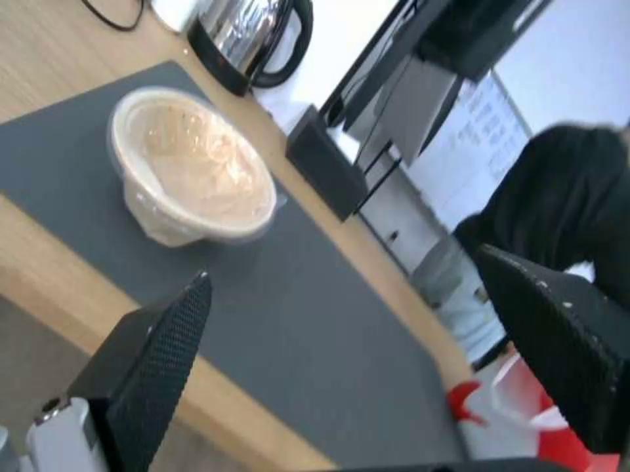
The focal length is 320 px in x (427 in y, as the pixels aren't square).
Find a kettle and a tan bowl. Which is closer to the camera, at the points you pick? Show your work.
Kettle: at (235, 35), depth: about 63.6 cm
Tan bowl: at (138, 117), depth: about 28.9 cm
Depths: 28.9 < 63.6
Answer: tan bowl
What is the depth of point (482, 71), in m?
0.745
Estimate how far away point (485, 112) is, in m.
2.583
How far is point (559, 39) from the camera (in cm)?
248.6
